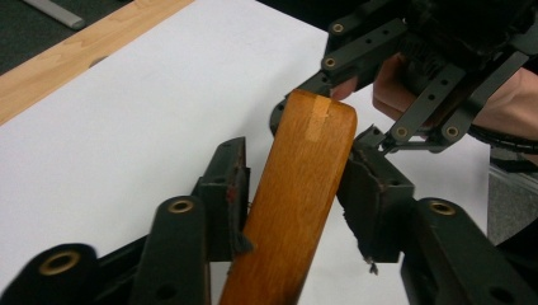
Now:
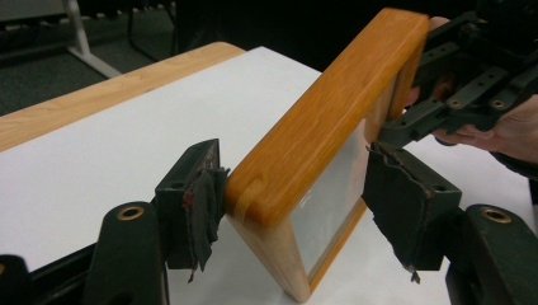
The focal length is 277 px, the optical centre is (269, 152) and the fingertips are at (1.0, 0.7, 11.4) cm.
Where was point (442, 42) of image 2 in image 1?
[384, 21]
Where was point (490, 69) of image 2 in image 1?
[444, 68]
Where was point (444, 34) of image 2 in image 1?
[388, 8]
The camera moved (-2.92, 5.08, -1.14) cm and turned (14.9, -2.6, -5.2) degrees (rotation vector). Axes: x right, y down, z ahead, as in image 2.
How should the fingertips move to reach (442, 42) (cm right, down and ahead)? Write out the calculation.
In image 1: (384, 21)
Lens distortion: small
Corrected for the turn = (384, 21) rotated by (-14.9, 2.6, 5.2) degrees = (397, 110)
Shift in y = 110 - 42 = 68 px
Pixels from centre = 110 - 152 = -42 px
Depth = (focal length · move down - pixels from centre · move ahead) / shift = (277 · 5.08 - (-42) · (-1.14)) / 68 = (1407.16 - 47.88) / 68 = 1359.28 / 68 = 20.0 cm
Right of the camera ≈ 12.7 cm
Down from the camera ≈ -8.1 cm
Offset = (right, down, depth) - fingertips = (12.7, -8.1, 20.0) - (1.0, 0.7, 11.4) = (11.7, -8.8, 8.6) cm
If I closed now, would that point be between the fingertips? no
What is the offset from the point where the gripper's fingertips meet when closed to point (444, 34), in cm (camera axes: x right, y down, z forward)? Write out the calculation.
In image 1: (388, 8)
Lens distortion: small
Corrected for the turn = (388, 8) rotated by (-14.9, 2.6, 5.2) degrees = (401, 99)
Shift in y = 99 - 34 = 65 px
Pixels from centre = 99 - 152 = -53 px
Depth = (focal length · move down - pixels from centre · move ahead) / shift = (277 · 5.08 - (-53) · (-1.14)) / 65 = (1407.16 - 60.42) / 65 = 1346.74 / 65 = 20.7 cm
Right of the camera ≈ 13.3 cm
Down from the camera ≈ -9.0 cm
Offset = (right, down, depth) - fingertips = (13.3, -9.0, 20.7) - (1.0, 0.7, 11.4) = (12.3, -9.7, 9.3) cm
If I closed now, would that point be between the fingertips? no
